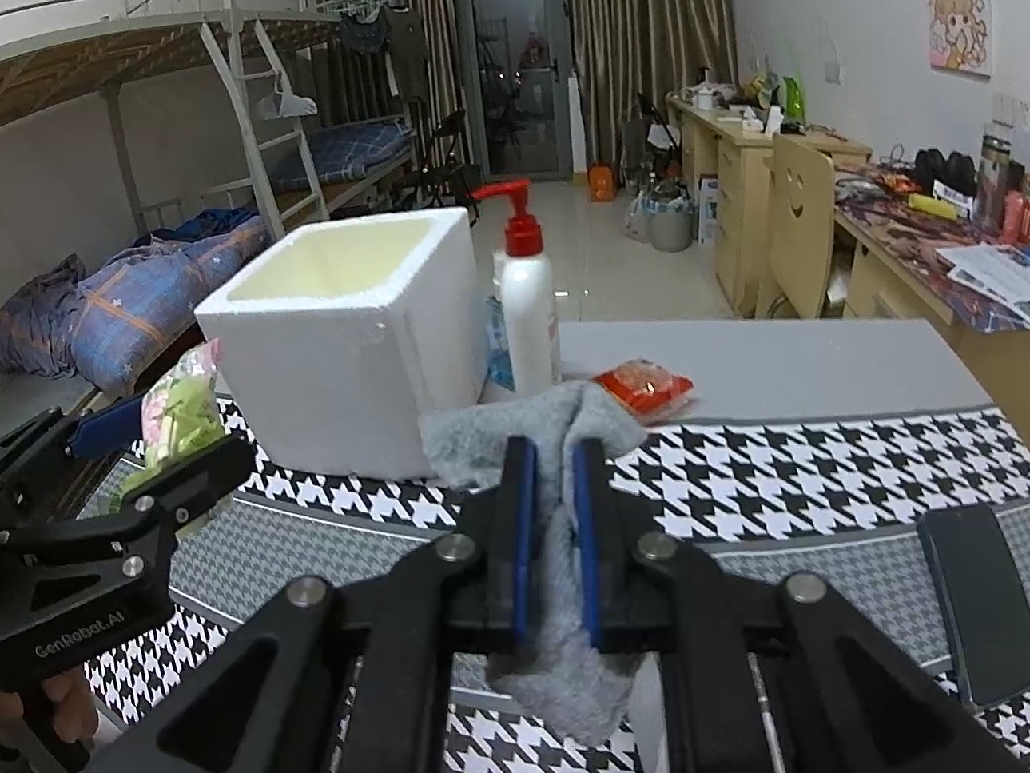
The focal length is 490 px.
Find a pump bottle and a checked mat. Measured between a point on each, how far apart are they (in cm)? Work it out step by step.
Pump bottle: at (526, 299), depth ~ 34.3 cm
Checked mat: at (831, 483), depth ~ 31.8 cm
Difference in the image plane ~ 27.0 cm
Depth difference = 34.3 - 31.8 = 2.5 cm
Distance = sqrt(difference in the image plane**2 + depth difference**2) = sqrt(27.0**2 + 2.5**2) = 27.1 cm
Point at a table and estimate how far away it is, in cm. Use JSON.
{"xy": [831, 355], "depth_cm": 45.3}
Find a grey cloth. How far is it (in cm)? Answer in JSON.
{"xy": [552, 437], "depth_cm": 12.8}
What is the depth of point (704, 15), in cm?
299.7
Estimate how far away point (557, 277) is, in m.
2.369
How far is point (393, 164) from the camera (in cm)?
317.8
